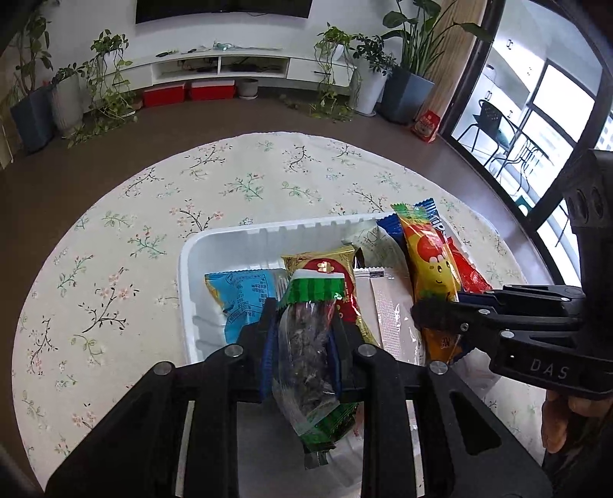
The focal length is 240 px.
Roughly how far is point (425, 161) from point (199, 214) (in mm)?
1868

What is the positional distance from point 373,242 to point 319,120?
5.585ft

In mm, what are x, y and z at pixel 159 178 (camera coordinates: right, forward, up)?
(-168, 241, 83)

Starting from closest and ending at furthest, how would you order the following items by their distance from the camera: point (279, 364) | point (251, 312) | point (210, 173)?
point (279, 364)
point (251, 312)
point (210, 173)

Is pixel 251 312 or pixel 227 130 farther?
pixel 227 130

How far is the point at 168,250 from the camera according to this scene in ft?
0.620

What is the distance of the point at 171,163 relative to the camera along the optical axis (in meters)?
0.261

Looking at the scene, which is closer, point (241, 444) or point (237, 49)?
point (241, 444)

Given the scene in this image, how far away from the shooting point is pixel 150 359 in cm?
13.2

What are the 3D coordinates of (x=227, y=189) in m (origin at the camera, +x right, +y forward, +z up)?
(-0.079, 0.248, 0.064)

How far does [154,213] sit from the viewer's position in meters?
0.210

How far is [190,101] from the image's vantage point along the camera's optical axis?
1552 mm

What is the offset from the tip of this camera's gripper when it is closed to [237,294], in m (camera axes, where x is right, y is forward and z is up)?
(-0.041, 0.023, 0.003)

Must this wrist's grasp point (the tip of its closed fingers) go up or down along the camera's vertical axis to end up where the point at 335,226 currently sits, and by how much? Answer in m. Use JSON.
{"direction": "up", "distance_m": 0.052}

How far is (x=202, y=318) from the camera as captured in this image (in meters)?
0.143

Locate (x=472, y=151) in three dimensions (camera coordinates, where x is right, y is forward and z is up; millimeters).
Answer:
(1964, 2000, 1091)

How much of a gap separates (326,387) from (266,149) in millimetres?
298

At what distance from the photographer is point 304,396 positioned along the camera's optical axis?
88 millimetres

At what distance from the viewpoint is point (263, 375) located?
0.069 meters

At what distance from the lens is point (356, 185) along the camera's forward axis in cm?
28.8

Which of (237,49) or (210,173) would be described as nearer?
(210,173)

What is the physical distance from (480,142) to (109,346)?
308.3 cm

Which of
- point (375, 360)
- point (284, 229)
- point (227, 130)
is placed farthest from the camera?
point (227, 130)

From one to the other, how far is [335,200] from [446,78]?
96.39 inches

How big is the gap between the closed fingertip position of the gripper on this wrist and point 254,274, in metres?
0.048

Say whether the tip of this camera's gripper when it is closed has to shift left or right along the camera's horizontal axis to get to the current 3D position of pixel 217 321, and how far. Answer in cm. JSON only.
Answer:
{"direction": "left", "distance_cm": 5.8}

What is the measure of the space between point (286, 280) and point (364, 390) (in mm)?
105
